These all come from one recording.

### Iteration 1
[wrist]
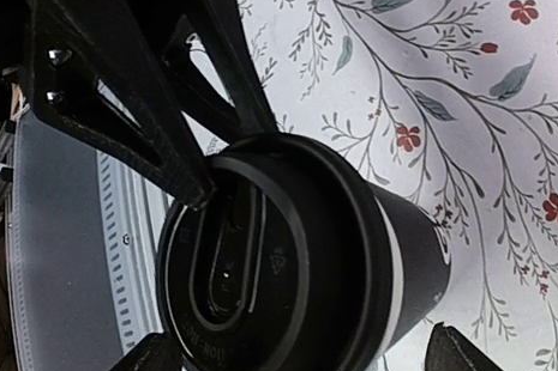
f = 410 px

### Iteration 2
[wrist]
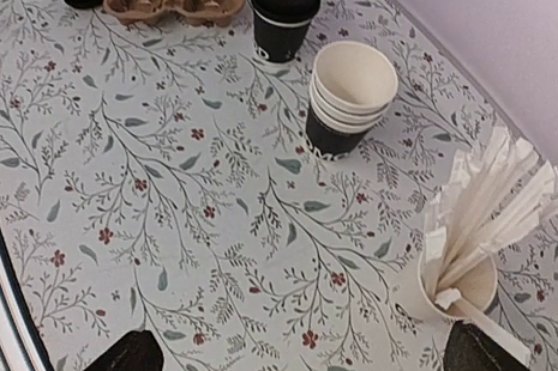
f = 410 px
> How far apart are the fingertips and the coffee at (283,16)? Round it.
Around 44 cm
